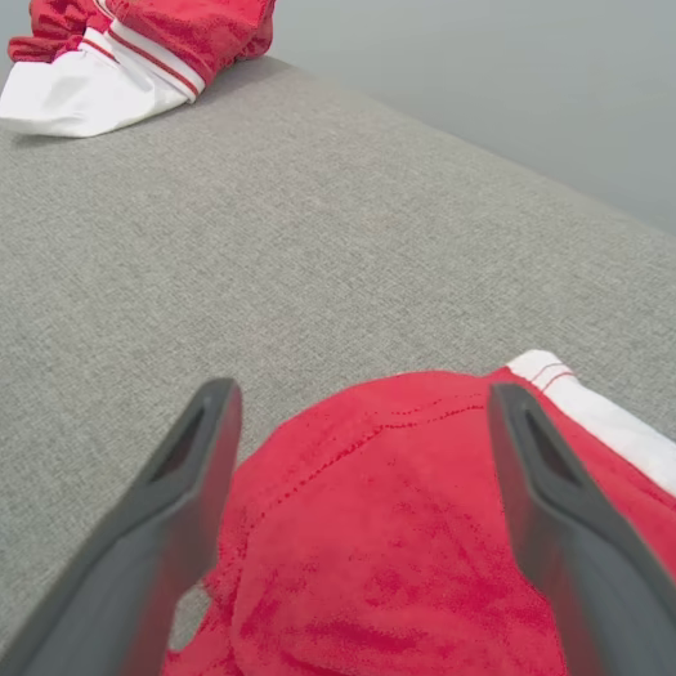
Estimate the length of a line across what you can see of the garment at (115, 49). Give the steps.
Real span: about 20.5 cm
Edges: (9, 54), (269, 42)
Span in the image = sqrt((269 - 9)^2 + (54 - 42)^2) = 260 px
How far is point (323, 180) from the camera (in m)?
0.34
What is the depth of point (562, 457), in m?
0.09
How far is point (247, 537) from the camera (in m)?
0.15
